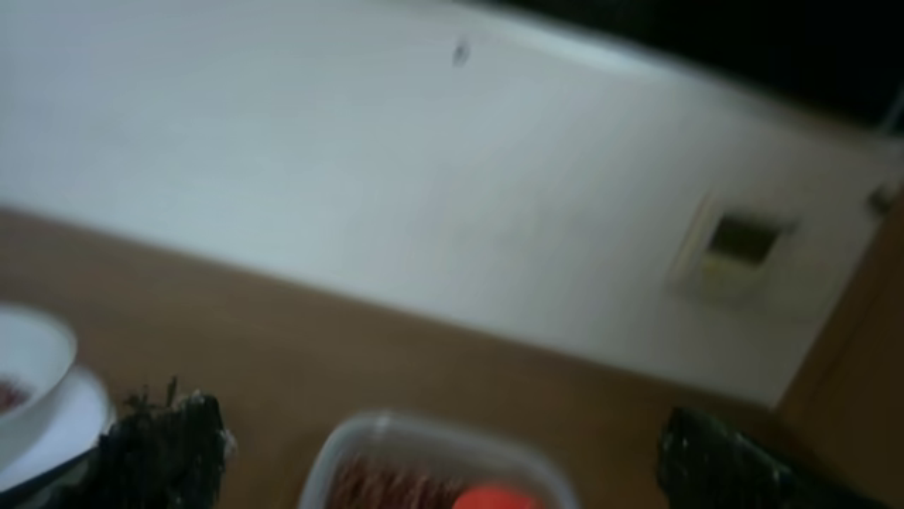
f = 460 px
Along the gripper's pointing direction, the white bowl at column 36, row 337 lies ahead of the fingertips by 0.164 metres.
In the photo, the white bowl is found to the left of the gripper.
